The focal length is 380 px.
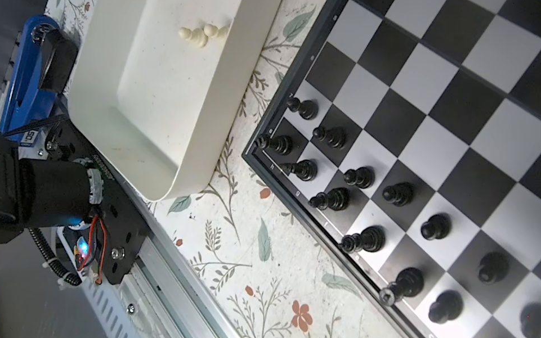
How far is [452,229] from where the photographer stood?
18.2 centimetres

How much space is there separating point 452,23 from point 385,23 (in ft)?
0.128

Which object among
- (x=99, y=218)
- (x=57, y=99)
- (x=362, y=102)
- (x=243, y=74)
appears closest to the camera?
(x=362, y=102)

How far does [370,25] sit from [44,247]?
44.1 centimetres

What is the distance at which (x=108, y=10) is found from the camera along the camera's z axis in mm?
390

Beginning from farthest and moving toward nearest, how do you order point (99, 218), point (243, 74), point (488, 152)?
point (99, 218) > point (243, 74) > point (488, 152)

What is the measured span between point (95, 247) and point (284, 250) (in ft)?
0.734

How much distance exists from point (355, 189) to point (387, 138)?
1.34 inches

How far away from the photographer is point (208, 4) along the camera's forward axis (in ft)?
1.115

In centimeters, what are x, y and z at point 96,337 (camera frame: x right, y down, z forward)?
(-17.2, 16.0, 42.1)

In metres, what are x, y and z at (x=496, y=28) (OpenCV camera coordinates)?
(0.113, -0.066, 0.173)

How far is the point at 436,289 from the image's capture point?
0.186 metres

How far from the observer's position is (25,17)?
60.2cm

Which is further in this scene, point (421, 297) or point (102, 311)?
point (102, 311)

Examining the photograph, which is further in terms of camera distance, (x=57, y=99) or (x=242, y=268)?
(x=57, y=99)

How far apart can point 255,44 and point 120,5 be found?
0.177 meters

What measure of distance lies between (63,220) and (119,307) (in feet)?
0.314

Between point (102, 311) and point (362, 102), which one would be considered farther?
point (102, 311)

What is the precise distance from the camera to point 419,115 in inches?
7.73

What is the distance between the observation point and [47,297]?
19.35 inches

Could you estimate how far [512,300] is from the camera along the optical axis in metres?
0.163

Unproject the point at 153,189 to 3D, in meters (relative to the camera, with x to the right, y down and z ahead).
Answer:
(-0.090, 0.015, 0.323)

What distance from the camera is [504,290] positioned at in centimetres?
16.6
